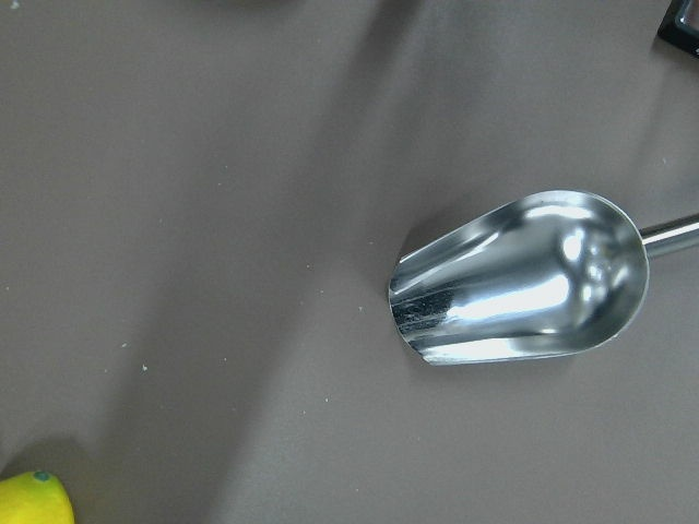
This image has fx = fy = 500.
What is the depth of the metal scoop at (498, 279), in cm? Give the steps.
Real span: about 15.2 cm
Endpoints: (388, 292), (649, 263)
Span in pixels = sqrt((649 - 388)^2 + (292 - 263)^2) = 263 px
Depth = focal length * real span / span in pixels = 500 * 15.2 / 263 = 28.9 cm
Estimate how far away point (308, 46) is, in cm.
32.3
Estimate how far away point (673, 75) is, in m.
0.328
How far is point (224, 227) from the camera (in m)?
0.320
